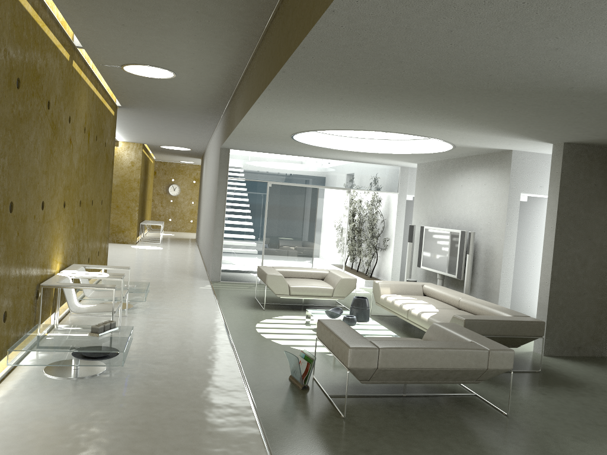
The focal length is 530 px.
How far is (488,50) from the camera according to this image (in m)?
3.27

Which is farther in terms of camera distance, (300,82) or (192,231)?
(192,231)

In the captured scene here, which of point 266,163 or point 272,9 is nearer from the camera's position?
point 272,9

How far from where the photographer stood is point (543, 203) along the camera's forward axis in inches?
312

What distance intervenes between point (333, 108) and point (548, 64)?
244 cm

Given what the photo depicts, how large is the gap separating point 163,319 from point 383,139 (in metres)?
4.81

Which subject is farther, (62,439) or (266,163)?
(266,163)

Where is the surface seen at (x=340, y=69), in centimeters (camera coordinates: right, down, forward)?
(28, -120, 399)

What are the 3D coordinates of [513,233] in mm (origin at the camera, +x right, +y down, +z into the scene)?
(3059, 91, 7653)

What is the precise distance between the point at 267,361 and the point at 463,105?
10.5 feet

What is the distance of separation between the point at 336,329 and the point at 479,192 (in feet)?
15.4

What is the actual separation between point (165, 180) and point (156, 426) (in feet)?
72.7

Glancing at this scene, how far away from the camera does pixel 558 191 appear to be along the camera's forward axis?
6.59 meters

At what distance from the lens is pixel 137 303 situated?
7.90 m

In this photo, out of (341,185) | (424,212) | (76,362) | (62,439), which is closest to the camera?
(62,439)

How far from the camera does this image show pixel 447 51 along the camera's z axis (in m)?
3.35

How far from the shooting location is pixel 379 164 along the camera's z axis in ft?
37.2

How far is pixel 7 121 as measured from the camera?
4040 millimetres

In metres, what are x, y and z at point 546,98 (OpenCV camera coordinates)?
(2.02, -1.08, 4.37)

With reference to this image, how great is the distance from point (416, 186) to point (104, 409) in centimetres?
794

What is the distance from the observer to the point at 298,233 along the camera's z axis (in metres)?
11.0

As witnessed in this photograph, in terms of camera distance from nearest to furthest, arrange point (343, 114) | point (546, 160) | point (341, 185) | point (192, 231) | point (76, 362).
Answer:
point (76, 362), point (343, 114), point (546, 160), point (341, 185), point (192, 231)

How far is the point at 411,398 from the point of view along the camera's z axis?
15.5ft
